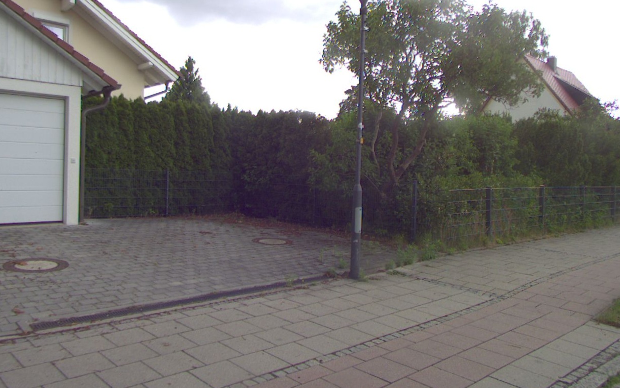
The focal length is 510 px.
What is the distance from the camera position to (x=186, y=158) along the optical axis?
40.3 ft

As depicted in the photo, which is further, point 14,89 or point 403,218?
point 403,218

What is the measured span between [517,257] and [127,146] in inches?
324

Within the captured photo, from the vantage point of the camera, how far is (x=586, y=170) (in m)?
13.9

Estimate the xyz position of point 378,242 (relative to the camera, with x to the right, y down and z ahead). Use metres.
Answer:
(1.22, 0.84, 9.36)

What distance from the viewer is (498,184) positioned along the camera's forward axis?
38.9ft

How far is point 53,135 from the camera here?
8870mm

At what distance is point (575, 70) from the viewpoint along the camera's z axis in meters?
41.7

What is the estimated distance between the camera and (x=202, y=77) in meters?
37.0

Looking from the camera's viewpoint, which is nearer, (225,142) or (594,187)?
(225,142)

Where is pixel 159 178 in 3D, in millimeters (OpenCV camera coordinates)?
(-3585, -355, 11742)

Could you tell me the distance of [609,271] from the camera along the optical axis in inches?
303

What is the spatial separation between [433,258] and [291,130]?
5269 mm

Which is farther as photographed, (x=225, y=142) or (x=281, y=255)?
(x=225, y=142)

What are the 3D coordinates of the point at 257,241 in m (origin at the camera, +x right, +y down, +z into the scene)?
(-0.94, 0.80, 8.89)

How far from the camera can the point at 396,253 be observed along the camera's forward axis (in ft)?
26.5

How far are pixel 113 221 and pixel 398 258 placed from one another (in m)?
5.51

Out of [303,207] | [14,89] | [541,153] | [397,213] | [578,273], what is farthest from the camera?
[541,153]

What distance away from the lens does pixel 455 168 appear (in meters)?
11.5

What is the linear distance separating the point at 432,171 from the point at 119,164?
6.94m

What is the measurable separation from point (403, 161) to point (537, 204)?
13.0ft

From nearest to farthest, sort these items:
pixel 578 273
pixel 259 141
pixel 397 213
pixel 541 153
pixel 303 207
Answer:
1. pixel 578 273
2. pixel 397 213
3. pixel 303 207
4. pixel 259 141
5. pixel 541 153

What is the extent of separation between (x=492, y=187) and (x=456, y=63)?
412 centimetres
